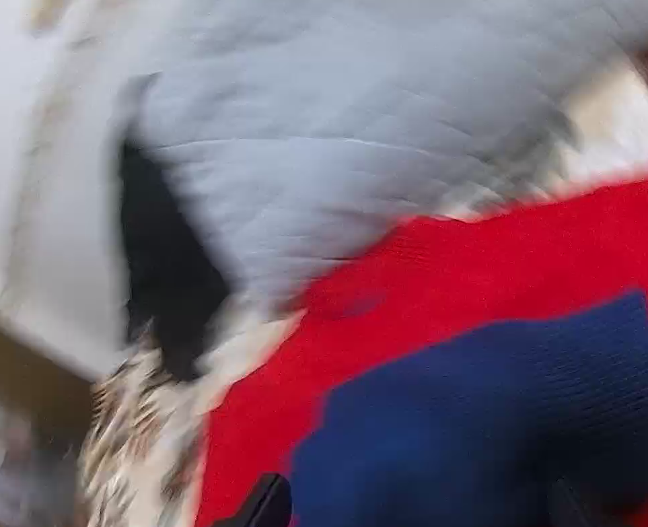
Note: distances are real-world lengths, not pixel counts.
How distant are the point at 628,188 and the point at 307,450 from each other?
0.790 ft

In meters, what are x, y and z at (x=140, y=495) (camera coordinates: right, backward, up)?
(-0.293, -0.506, -0.315)

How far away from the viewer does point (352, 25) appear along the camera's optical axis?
0.953ft

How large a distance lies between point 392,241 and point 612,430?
0.215m

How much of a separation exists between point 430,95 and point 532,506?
250 millimetres

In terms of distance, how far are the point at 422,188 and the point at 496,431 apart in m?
0.187

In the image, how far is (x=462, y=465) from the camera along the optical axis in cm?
14.7

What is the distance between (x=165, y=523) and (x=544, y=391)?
1.452 ft

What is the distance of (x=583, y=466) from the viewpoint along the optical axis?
0.112 meters

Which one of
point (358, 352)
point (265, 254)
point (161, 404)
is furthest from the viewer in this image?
point (161, 404)

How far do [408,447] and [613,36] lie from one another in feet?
0.961

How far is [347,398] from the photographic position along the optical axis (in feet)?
0.761

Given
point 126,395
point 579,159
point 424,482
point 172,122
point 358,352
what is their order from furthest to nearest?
point 126,395, point 172,122, point 358,352, point 579,159, point 424,482

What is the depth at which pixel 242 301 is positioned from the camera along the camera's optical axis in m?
0.547

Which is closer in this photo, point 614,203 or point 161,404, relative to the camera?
point 614,203

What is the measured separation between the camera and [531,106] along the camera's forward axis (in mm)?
240

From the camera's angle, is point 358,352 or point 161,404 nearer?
point 358,352

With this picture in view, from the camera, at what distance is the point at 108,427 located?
766 mm

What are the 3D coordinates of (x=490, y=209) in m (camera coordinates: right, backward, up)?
(0.110, -0.265, 0.040)

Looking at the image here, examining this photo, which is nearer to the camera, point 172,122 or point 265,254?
point 265,254

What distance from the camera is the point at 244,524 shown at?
8.1cm

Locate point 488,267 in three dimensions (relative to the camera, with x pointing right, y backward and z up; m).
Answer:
(0.093, -0.224, 0.000)

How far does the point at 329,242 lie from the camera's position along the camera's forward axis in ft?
1.046
